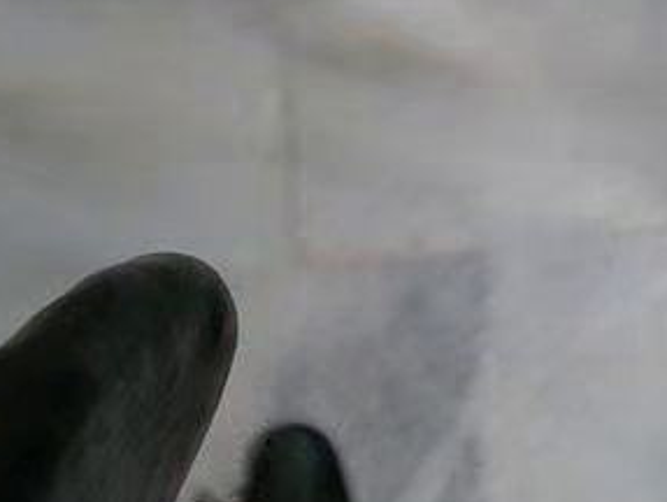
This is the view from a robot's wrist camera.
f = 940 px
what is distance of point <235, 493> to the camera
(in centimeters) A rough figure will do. 66
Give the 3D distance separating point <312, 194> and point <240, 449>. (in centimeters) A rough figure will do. 18
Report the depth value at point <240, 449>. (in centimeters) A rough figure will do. 66
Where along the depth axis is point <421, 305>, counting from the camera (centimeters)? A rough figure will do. 66
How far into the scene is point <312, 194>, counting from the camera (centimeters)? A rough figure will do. 68
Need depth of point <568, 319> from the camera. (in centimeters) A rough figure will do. 65
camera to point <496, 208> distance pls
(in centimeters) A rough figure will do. 66
